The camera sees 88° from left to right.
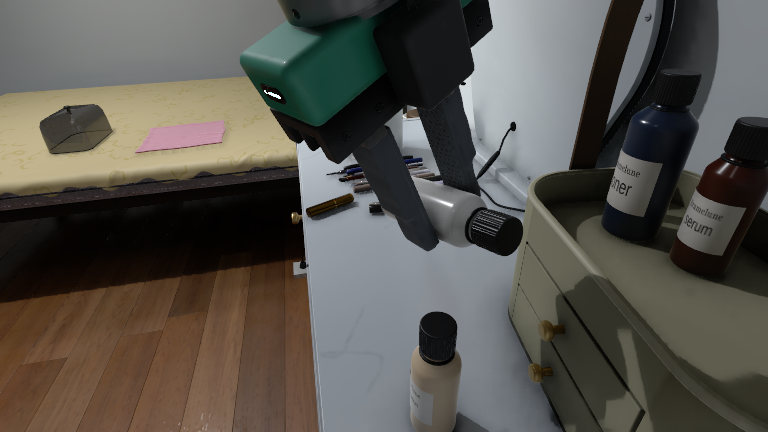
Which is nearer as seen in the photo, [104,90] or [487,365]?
[487,365]

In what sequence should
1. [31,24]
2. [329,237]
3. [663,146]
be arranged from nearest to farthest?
[663,146], [329,237], [31,24]

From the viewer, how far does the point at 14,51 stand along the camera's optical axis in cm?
260.2

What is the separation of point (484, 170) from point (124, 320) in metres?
1.441

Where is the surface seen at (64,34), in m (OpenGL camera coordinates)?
(-2.112, 1.199, -2.614)

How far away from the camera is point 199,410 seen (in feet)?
3.702

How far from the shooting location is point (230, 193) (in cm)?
146.5

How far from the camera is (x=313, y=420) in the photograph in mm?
1093

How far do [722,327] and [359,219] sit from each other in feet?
1.326

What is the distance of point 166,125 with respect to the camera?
1745mm

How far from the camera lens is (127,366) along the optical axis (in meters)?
1.267

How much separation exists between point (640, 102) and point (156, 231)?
2.087m

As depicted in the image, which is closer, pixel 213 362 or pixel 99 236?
pixel 213 362

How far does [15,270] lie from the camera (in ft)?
5.645

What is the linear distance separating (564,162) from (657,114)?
9.75 inches

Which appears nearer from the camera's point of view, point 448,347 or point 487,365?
point 448,347

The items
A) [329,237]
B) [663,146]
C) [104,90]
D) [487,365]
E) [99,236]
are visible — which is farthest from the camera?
[104,90]

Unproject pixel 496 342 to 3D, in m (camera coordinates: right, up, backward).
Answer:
(0.104, -0.116, -0.364)

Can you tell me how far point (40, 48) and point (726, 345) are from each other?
143.46 inches

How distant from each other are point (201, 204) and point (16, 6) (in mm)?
1835

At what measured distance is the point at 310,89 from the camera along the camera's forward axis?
5.91 inches

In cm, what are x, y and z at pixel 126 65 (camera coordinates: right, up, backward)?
(-180.7, 105.6, -277.5)

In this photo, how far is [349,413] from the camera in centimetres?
30.8
